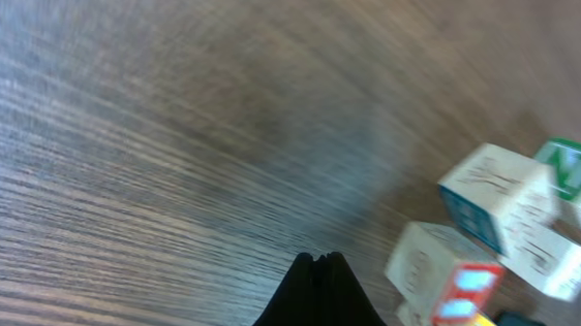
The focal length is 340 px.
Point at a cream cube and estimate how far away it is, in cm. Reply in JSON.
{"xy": [497, 191], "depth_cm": 12.9}
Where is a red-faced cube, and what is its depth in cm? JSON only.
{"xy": [444, 273], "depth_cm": 12.7}
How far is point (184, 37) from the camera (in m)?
0.088
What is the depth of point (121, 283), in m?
0.105
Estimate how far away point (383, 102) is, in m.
0.121
